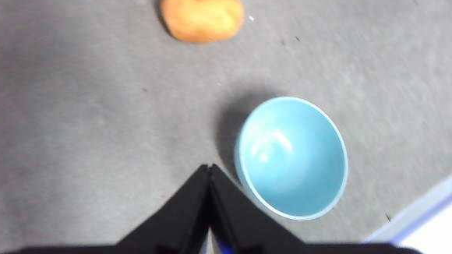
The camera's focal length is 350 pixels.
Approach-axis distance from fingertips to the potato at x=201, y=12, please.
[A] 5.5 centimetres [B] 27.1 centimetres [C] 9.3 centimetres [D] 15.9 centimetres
[B] 27.1 centimetres

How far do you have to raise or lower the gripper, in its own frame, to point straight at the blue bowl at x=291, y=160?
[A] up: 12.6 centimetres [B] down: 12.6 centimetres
[B] down: 12.6 centimetres

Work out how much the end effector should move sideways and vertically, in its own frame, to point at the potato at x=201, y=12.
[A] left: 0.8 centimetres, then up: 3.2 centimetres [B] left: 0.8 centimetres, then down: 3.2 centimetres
[A] left: 0.8 centimetres, then up: 3.2 centimetres

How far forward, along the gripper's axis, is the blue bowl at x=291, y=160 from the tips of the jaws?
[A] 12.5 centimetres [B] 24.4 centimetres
[B] 24.4 centimetres

